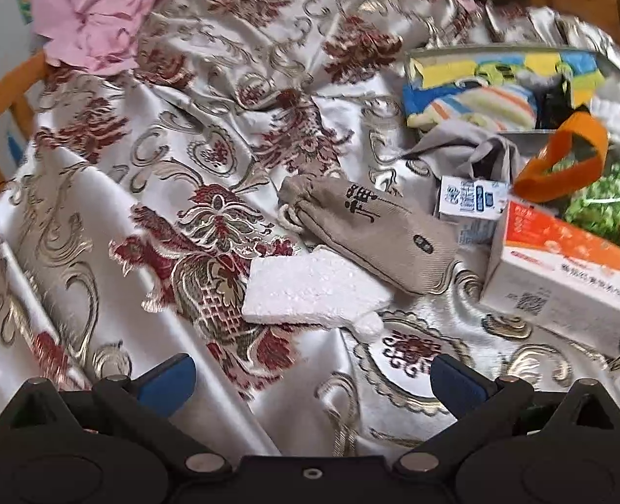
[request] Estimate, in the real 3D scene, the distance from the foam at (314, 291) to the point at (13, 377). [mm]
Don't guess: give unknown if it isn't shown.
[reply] approximately 217 millimetres
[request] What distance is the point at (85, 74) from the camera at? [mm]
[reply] approximately 515 millimetres
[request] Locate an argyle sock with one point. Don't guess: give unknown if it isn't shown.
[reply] unknown
